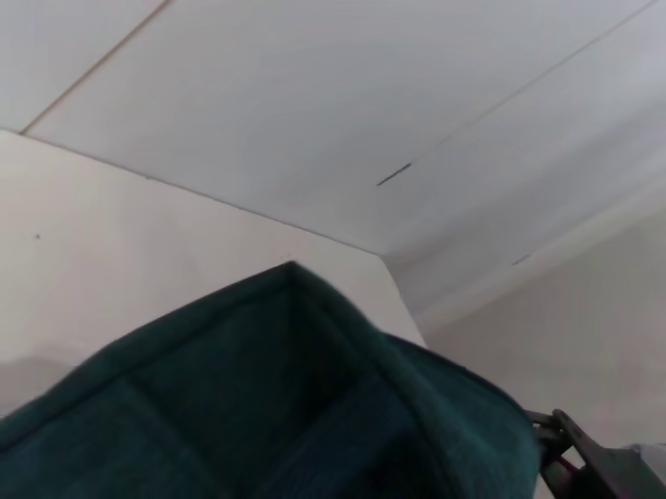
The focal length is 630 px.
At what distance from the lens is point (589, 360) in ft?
5.363

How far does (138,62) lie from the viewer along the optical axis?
398 mm

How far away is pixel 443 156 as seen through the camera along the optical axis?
71.7 centimetres

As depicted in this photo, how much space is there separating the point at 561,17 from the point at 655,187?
0.884 meters

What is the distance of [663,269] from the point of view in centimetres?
158.0

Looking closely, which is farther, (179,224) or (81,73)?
(179,224)

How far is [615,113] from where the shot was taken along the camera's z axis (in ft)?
2.684

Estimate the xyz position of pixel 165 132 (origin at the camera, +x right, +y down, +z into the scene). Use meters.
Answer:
(-0.119, -0.089, 0.472)

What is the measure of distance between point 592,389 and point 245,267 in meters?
1.338

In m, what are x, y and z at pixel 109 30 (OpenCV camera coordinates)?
(-0.124, -0.128, 0.367)

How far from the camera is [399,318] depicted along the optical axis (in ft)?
2.885

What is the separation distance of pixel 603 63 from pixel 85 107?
52.2 centimetres

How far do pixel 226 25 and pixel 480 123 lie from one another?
360 millimetres

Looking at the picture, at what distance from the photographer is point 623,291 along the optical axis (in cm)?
160.9

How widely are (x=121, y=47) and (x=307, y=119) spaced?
7.30 inches

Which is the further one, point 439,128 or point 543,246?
point 543,246

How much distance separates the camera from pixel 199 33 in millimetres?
396

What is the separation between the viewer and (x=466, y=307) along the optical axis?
64.88 inches

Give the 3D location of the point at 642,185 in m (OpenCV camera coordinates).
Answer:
(0.612, -0.131, 1.240)

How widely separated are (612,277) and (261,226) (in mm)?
1252

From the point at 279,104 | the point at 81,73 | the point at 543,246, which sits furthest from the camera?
the point at 543,246

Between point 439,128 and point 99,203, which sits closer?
point 99,203

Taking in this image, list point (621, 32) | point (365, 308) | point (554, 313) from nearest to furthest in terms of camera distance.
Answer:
point (621, 32) < point (365, 308) < point (554, 313)
